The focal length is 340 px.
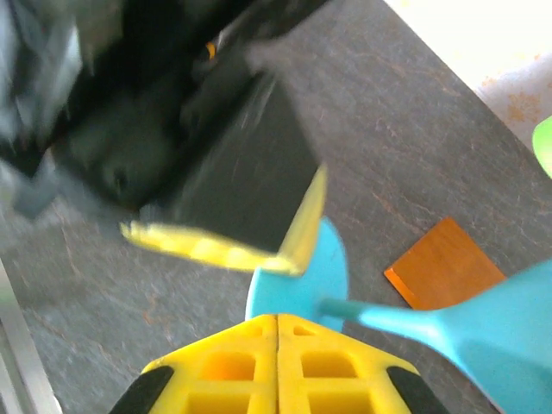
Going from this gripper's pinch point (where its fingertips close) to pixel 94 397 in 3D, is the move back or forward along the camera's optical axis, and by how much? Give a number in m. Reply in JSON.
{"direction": "forward", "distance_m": 0.184}

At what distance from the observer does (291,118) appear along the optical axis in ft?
0.34

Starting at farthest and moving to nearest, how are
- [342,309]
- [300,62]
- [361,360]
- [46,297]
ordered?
[300,62] > [46,297] > [342,309] > [361,360]

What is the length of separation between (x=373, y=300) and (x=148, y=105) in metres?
0.34

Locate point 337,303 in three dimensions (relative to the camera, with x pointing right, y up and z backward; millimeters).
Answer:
(23, -39, -132)

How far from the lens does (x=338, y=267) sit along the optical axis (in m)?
0.16

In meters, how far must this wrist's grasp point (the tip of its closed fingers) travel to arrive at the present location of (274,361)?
0.03

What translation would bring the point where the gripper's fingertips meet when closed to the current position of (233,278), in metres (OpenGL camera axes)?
(-0.048, -0.041, -0.253)

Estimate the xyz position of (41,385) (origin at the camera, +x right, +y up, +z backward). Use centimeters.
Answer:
(-19.5, -14.9, -27.4)

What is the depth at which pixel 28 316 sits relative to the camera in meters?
0.29

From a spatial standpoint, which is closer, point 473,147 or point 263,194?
point 263,194

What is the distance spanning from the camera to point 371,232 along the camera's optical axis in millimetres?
409

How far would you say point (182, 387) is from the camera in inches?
2.31

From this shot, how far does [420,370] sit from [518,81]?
469 mm

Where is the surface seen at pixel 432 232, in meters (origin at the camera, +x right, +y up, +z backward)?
(0.185, -0.034, -0.407)

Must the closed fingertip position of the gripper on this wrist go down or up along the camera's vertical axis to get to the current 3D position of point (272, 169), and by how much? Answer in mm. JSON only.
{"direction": "up", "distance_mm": 45}

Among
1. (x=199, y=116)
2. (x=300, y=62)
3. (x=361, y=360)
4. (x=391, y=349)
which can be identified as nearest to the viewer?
(x=361, y=360)

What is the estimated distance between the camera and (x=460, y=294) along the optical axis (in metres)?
0.38

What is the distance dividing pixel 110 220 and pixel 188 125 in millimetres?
30

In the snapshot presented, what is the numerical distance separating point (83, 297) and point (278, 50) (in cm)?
42.2

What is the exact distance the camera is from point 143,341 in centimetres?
30.3

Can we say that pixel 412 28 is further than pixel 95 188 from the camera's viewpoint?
Yes

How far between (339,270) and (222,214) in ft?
0.29

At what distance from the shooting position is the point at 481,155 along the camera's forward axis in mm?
518

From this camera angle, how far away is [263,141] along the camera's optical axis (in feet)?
0.31

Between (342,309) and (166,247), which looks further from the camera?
(342,309)
